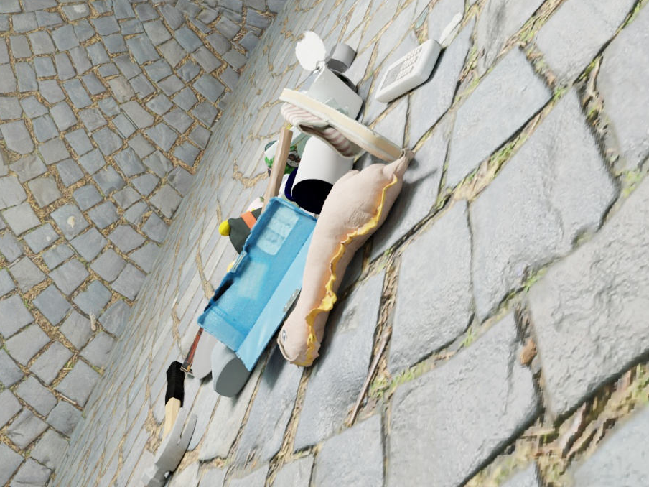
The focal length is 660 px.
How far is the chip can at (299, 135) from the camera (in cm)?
125.2
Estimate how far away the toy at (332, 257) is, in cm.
78.6
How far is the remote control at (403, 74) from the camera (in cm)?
95.1
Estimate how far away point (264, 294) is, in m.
0.92
